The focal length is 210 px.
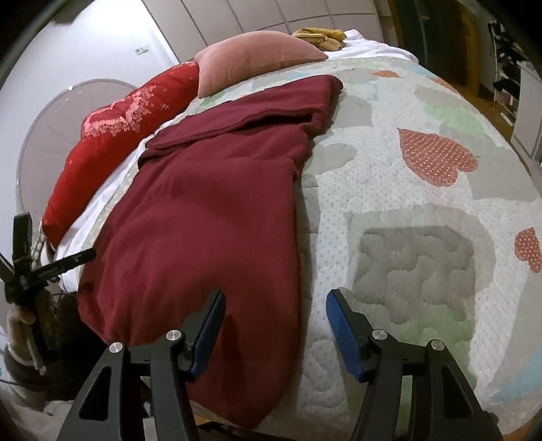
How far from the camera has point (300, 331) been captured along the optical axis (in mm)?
121

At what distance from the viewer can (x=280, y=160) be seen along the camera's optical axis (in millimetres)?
182

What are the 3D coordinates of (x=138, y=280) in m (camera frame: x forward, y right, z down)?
(0.165, -0.127, 0.038)

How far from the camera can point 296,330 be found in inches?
4.63

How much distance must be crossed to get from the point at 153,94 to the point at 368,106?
699mm

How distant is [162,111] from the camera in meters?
0.532

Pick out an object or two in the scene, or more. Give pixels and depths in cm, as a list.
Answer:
- quilted heart-pattern cover [423, 210]: 12.4 cm

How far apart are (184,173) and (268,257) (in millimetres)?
169

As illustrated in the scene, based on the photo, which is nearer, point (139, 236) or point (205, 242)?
point (205, 242)

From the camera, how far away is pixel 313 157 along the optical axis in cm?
19.4

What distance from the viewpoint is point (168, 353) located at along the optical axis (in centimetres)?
6.2

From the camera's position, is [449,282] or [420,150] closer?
[449,282]

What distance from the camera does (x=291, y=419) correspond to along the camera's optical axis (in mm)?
99

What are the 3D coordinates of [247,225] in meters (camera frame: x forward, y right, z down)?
(0.160, -0.019, -0.012)

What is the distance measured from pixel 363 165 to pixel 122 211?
0.336 meters

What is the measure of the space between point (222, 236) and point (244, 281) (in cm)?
4.6

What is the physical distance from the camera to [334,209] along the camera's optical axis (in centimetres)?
15.4

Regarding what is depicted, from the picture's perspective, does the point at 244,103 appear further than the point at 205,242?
Yes
